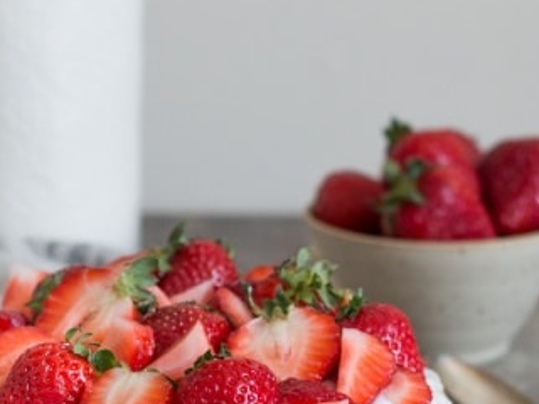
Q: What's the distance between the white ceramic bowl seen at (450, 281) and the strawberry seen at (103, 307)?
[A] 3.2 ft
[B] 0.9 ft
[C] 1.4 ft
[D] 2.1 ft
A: [B] 0.9 ft
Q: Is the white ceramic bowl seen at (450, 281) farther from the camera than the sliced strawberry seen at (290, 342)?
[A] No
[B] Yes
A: [B] Yes
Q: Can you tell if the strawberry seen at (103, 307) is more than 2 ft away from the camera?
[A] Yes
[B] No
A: [A] Yes
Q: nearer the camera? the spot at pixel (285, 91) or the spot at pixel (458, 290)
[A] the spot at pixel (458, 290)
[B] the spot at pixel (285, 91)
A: [A] the spot at pixel (458, 290)
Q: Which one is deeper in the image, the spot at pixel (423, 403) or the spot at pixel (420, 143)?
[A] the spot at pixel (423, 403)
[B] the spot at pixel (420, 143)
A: [B] the spot at pixel (420, 143)
